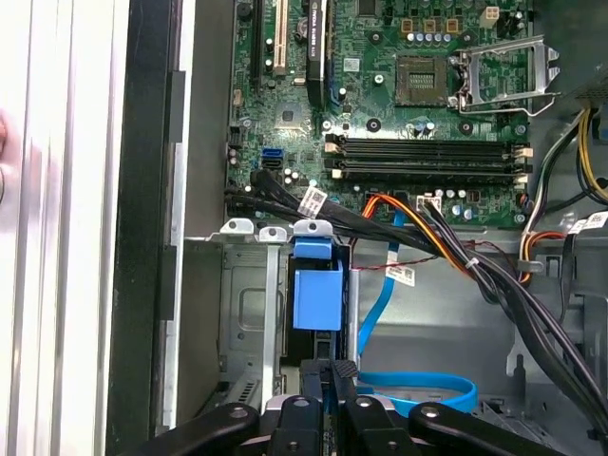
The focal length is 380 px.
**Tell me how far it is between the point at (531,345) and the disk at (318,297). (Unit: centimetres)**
12.6

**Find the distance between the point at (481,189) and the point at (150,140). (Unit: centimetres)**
25.3

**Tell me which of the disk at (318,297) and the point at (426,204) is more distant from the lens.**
point at (426,204)

